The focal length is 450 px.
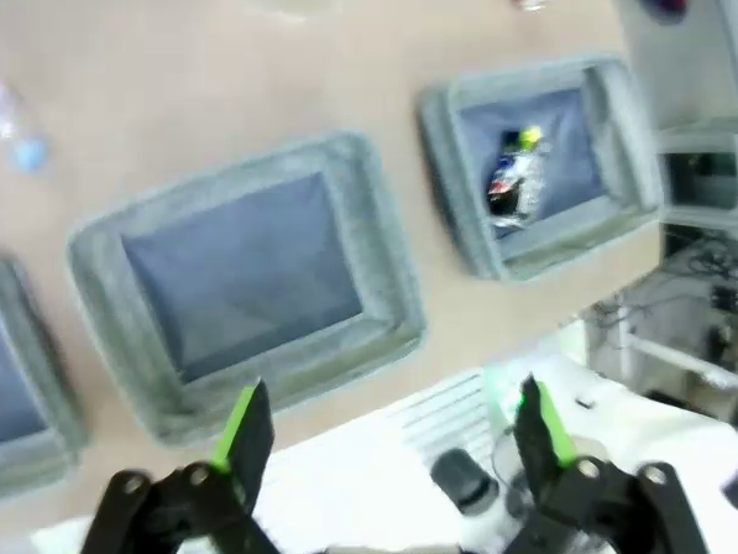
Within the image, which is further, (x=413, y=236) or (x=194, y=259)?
(x=413, y=236)

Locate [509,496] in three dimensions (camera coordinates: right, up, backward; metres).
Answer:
(0.293, -0.454, -0.822)

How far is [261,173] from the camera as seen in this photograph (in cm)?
41.3

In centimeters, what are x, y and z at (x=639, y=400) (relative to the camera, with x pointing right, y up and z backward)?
(39.7, -18.0, -55.7)

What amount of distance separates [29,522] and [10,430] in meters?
0.14

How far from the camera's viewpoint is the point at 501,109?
48.6 centimetres

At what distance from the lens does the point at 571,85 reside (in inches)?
20.06

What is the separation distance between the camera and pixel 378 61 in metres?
0.44

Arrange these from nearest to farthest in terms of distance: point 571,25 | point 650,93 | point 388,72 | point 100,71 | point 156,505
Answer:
1. point 156,505
2. point 100,71
3. point 388,72
4. point 571,25
5. point 650,93

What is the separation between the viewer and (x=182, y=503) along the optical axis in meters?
0.09

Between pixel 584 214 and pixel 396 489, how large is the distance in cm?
54.2

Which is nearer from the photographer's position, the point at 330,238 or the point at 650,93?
the point at 330,238

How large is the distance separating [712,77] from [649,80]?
30.13 inches

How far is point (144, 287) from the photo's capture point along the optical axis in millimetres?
392

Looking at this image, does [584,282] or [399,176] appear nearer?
[399,176]

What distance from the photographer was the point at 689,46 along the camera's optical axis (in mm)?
1820

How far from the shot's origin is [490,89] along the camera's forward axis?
437mm

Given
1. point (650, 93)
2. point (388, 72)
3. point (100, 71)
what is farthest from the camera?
point (650, 93)

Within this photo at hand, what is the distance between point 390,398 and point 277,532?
1.198 feet

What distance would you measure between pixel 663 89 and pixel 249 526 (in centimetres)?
246.8

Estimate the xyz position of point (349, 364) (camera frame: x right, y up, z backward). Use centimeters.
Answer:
(-2.0, -8.7, -44.1)

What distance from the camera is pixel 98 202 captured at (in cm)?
37.0

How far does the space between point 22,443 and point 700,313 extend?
2.82 meters
